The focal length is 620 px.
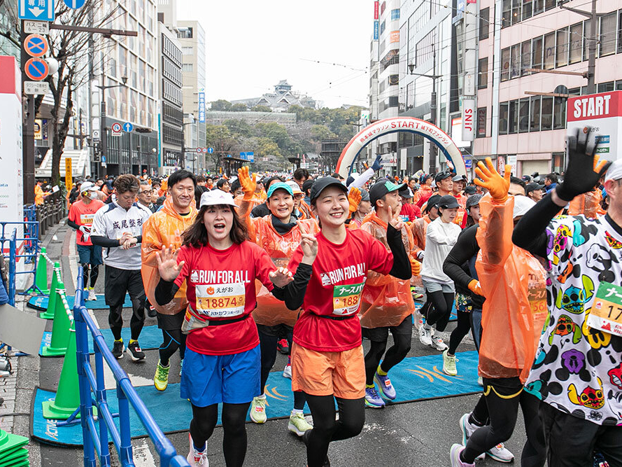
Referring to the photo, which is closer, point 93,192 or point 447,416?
point 447,416

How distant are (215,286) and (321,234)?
77cm

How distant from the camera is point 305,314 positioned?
4078 mm

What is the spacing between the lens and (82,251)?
1030cm

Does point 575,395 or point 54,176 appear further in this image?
point 54,176

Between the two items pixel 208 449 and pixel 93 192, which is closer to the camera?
pixel 208 449

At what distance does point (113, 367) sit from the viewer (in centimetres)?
256

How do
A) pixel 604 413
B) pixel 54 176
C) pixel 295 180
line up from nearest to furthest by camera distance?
pixel 604 413
pixel 295 180
pixel 54 176

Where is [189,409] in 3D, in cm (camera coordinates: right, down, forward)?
(-108, 158, 555)

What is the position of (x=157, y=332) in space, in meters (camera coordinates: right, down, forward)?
(-2.09, 1.35, 8.44)

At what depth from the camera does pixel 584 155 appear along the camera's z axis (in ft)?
8.48

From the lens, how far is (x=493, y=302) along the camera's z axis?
3.88 m

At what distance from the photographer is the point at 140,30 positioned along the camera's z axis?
61958 mm

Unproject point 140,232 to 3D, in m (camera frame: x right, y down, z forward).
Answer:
(-2.13, -0.02, 7.76)

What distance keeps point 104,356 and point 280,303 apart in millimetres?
2559

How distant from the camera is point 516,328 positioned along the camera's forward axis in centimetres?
382

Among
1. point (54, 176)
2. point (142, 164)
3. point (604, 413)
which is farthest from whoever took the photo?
point (142, 164)

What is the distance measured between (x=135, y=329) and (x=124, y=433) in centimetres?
456

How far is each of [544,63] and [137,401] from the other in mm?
36802

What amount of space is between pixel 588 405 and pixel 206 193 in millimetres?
2519

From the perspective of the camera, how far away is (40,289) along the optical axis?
10526 millimetres

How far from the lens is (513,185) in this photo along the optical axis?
5061 millimetres

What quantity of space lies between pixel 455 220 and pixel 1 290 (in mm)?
5203
